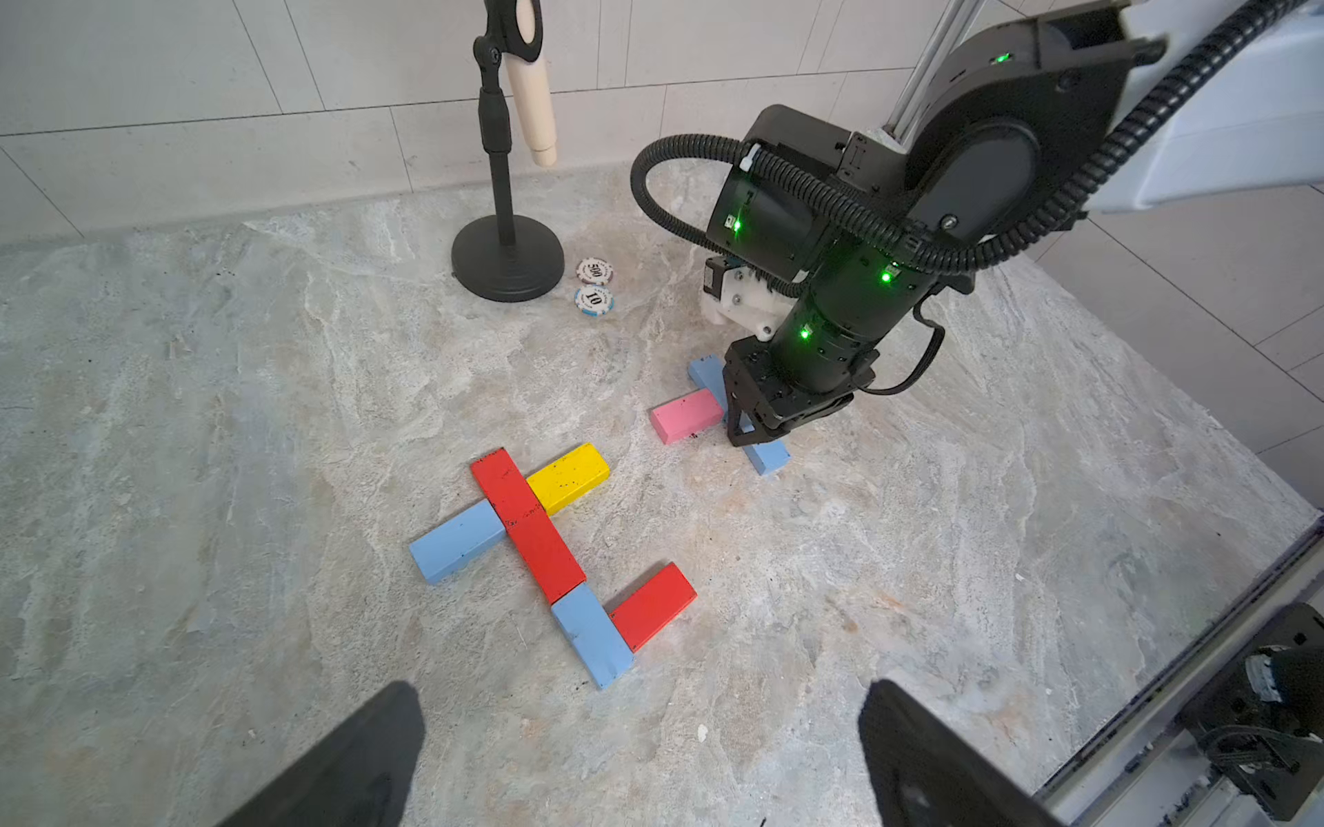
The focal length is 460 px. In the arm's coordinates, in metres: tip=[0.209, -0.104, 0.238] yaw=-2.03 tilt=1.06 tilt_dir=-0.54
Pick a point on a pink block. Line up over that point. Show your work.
Pink block: at (684, 416)
Going straight down, the gripper lands at: (588, 737)
Offset right in the image ≈ 0.069 m
Offset up in the image ≈ 0.224 m
Image right, in the arm's axes = (cos(yaw), sin(yaw)) = (cos(-2.03), sin(-2.03)) = (-0.443, -0.896)
Image up, in the arm's axes = (-sin(yaw), cos(yaw)) = (0.896, -0.443)
Move = offset right · image right + offset up · image up = 0.069 · (-0.443, -0.896) + 0.224 · (0.896, -0.443) = (0.170, -0.161) m
New position = tip + move = (0.209, -0.104) + (0.170, -0.161) = (0.379, -0.265) m
Length of the move = √(0.170² + (-0.161)²) = 0.234 m
Lined up to begin with (within 0.02 m)? 0.234 ≥ 0.02, so no
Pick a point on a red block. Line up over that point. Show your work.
Red block: at (652, 605)
Going straight down, the gripper lands at: (588, 737)
Offset right in the image ≈ 0.040 m
Offset up in the image ≈ 0.073 m
Image right, in the arm's axes = (cos(yaw), sin(yaw)) = (cos(-2.03), sin(-2.03)) = (-0.443, -0.896)
Image up, in the arm's axes = (-sin(yaw), cos(yaw)) = (0.896, -0.443)
Move = offset right · image right + offset up · image up = 0.040 · (-0.443, -0.896) + 0.073 · (0.896, -0.443) = (0.048, -0.068) m
New position = tip + move = (0.209, -0.104) + (0.048, -0.068) = (0.257, -0.172) m
Length of the move = √(0.048² + (-0.068)²) = 0.083 m
Lined up to begin with (within 0.02 m)? 0.083 ≥ 0.02, so no
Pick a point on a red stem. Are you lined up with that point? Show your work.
Red stem: at (525, 526)
Going straight down, the gripper lands at: (588, 737)
Offset right in the image ≈ -0.055 m
Offset up in the image ≈ 0.122 m
Image right, in the arm's axes = (cos(yaw), sin(yaw)) = (cos(-2.03), sin(-2.03)) = (-0.443, -0.896)
Image up, in the arm's axes = (-sin(yaw), cos(yaw)) = (0.896, -0.443)
Move = offset right · image right + offset up · image up = -0.055 · (-0.443, -0.896) + 0.122 · (0.896, -0.443) = (0.134, -0.005) m
New position = tip + move = (0.209, -0.104) + (0.134, -0.005) = (0.343, -0.109) m
Length of the move = √(0.134² + (-0.005)²) = 0.134 m
Lined up (within 0.02 m)? 0.134 ≥ 0.02, so no
